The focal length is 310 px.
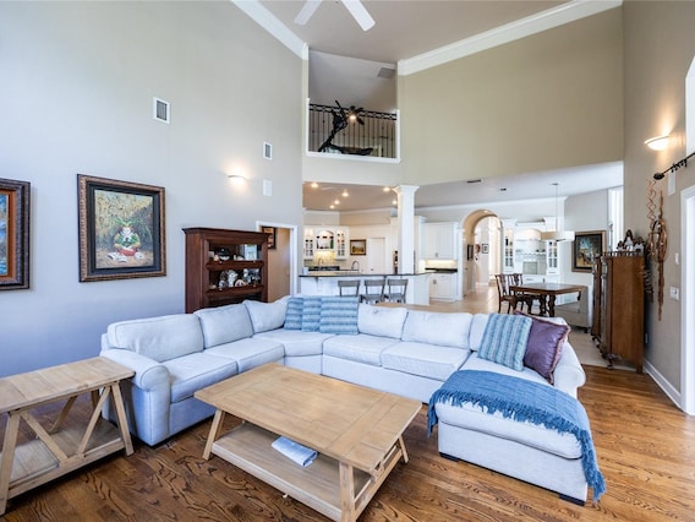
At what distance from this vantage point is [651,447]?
2.17 meters

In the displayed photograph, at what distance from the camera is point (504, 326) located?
2.74 m

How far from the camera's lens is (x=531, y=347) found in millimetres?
2523

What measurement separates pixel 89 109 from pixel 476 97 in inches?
228

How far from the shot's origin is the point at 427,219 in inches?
374

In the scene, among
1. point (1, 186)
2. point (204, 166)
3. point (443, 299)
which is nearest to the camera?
point (1, 186)

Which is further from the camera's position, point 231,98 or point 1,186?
point 231,98

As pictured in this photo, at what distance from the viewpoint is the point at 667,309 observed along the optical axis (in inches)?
122

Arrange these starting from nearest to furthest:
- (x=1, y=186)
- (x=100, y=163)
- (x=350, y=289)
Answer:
1. (x=1, y=186)
2. (x=100, y=163)
3. (x=350, y=289)

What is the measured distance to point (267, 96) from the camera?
5.42 meters

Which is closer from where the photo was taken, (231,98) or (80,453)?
(80,453)

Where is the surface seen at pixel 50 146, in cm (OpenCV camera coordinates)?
(-281, -109, 311)

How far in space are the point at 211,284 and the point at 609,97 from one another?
21.1 feet

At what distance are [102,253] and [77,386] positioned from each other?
1937 mm

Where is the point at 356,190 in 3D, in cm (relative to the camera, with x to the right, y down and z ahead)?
(23, -163, 723)

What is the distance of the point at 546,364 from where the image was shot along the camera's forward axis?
2.38 m

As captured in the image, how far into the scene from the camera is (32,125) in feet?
9.87

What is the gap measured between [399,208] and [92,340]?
5.28 m

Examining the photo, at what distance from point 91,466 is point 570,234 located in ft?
25.5

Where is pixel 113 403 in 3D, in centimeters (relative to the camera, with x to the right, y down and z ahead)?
(-181, 111, 252)

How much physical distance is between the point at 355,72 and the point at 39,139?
19.3 feet

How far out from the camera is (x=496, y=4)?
4907 millimetres
